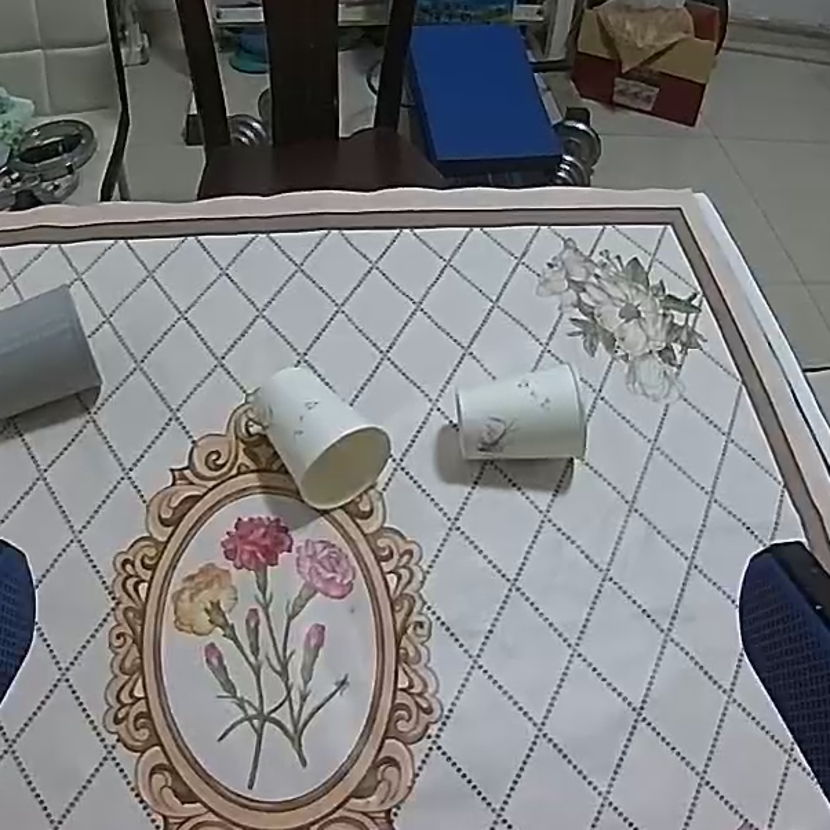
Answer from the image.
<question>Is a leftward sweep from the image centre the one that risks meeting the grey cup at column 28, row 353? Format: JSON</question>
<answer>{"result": "yes"}</answer>
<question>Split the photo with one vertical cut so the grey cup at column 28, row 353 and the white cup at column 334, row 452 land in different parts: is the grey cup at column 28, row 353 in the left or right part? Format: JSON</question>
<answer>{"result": "left"}</answer>
